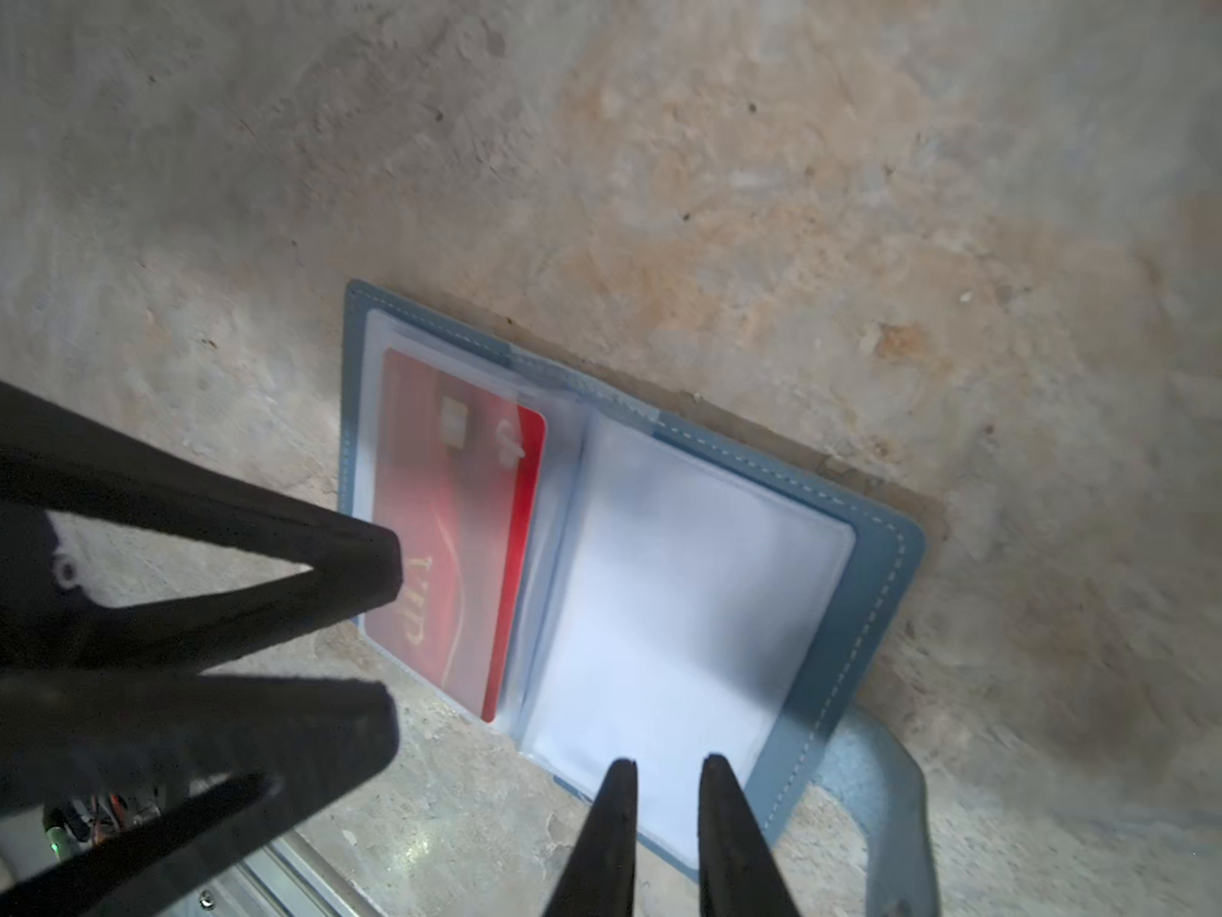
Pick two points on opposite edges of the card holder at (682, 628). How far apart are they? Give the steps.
Real span ≈ 9.6 cm
Opposite edges: (496, 729), (643, 403)
Apparent span = √((643 − 496)² + (729 − 403)²) = 358 px
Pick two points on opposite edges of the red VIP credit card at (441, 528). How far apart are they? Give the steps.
Real span ≈ 8.4 cm
Opposite edges: (417, 672), (466, 382)
Apparent span = √((466 − 417)² + (672 − 382)²) = 294 px
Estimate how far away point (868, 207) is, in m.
0.095
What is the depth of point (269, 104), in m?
0.153
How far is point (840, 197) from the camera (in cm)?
9.6
